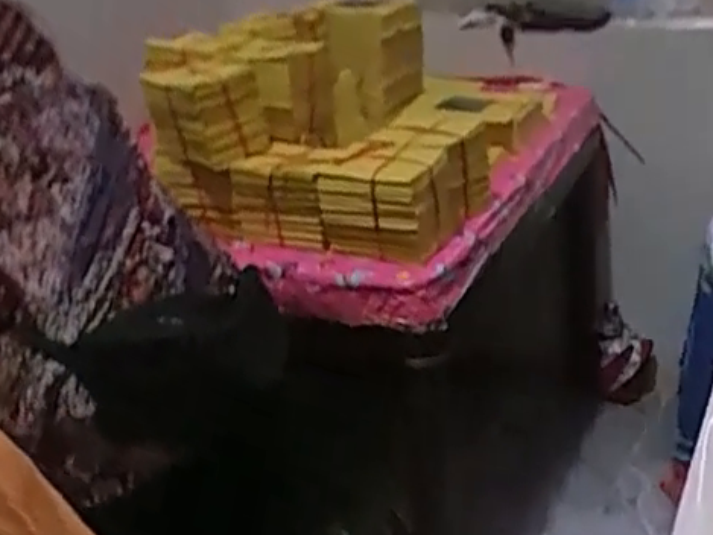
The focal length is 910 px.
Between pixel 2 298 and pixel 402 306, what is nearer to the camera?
pixel 2 298

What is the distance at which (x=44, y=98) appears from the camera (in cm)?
101.9

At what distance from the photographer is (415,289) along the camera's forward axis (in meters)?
1.356

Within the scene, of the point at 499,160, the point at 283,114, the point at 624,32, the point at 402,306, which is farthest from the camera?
the point at 624,32

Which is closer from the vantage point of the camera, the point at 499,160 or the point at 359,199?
the point at 359,199

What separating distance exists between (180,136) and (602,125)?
1.081 metres

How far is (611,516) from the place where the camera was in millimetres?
2123

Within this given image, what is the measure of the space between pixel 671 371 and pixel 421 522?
85.2cm

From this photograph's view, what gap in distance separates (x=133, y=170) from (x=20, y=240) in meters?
0.157

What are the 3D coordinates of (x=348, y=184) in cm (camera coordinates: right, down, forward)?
(-1.2, -13.0, 142.5)

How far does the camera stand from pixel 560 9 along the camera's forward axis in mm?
2448

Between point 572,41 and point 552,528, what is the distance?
4.034 ft

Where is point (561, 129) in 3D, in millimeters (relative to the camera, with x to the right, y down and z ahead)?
(422, -283, 1864)

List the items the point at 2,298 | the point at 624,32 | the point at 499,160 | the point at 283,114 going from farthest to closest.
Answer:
the point at 624,32 > the point at 499,160 > the point at 283,114 > the point at 2,298

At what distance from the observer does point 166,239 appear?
104.3 centimetres

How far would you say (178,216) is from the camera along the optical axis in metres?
1.066

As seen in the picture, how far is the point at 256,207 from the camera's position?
1490 millimetres

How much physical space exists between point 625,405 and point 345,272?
4.305 feet

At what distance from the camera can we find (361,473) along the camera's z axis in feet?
6.572

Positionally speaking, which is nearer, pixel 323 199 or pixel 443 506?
pixel 323 199

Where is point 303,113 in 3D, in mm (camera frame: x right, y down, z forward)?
(-92, -267, 1573)

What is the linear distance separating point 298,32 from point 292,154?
0.226 metres

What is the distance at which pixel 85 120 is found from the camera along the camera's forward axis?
1018 mm
